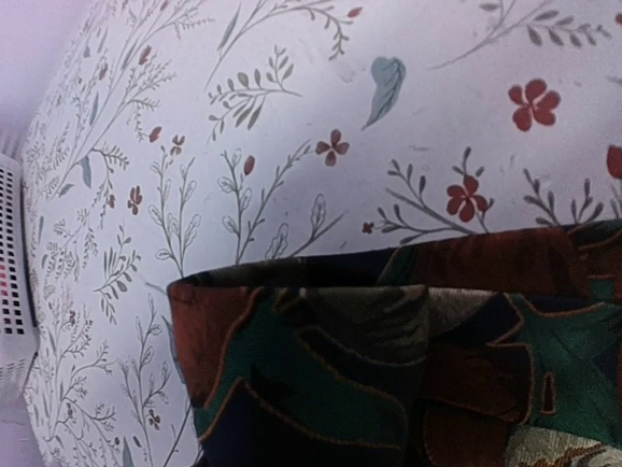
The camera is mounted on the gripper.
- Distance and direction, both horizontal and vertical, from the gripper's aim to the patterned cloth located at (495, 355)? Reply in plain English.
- For the TCP to aim directly at the patterned cloth located at (495, 355), the required in-plane correction is 1.8 in to the right and 1.1 in up.
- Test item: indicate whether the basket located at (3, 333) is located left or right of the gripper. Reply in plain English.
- To grasp the basket, the jaws have to slide left.
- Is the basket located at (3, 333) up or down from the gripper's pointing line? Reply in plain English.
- For pointing at the basket located at (3, 333), the required vertical shift in the tool frame is down.
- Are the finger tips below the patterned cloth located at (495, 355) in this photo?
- Yes.
